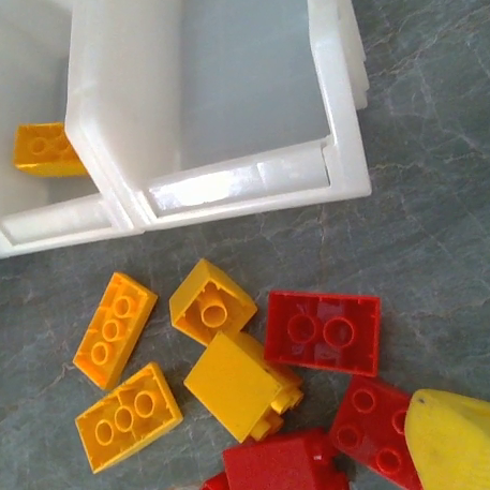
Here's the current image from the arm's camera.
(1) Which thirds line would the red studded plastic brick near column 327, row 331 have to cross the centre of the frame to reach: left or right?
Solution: Left.
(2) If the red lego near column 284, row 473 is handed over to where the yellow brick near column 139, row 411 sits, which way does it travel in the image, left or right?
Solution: Left.
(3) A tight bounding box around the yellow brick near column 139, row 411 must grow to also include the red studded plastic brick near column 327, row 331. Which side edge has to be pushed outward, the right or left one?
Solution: Right.
